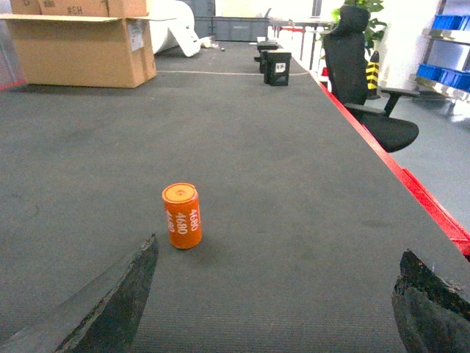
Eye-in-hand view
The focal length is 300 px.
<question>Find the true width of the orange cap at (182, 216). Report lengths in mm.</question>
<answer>Best guess: 42 mm.</answer>
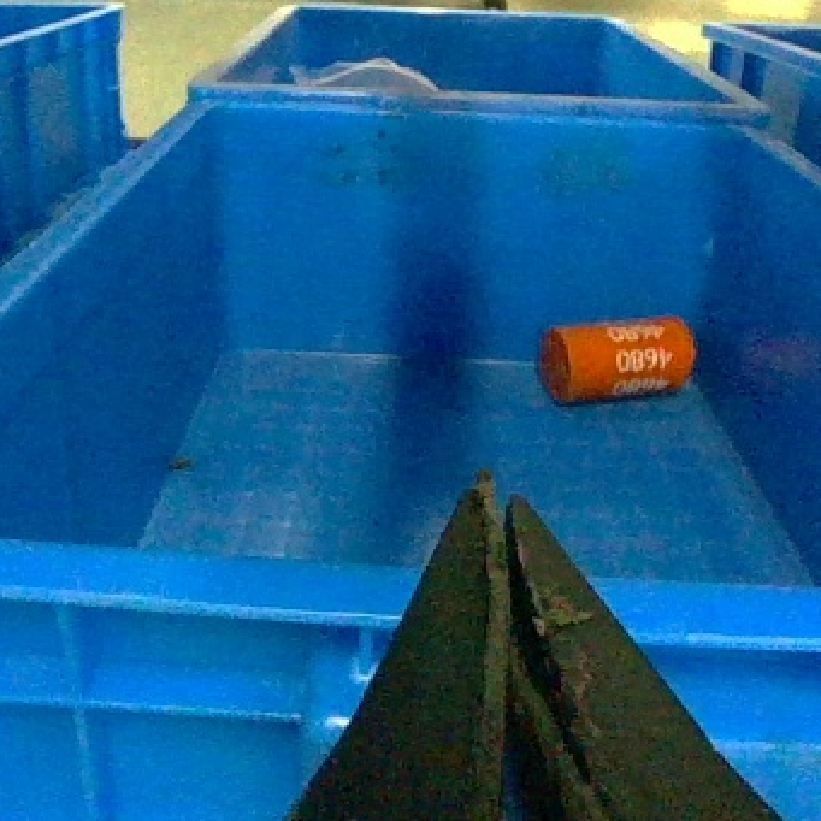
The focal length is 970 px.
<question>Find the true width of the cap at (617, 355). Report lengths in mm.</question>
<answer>Best guess: 44 mm.</answer>
